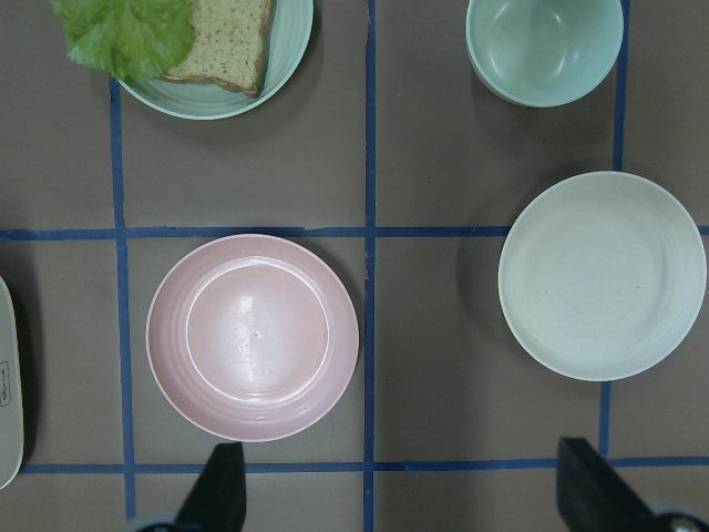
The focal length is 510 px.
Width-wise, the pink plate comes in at 20.4 centimeters.
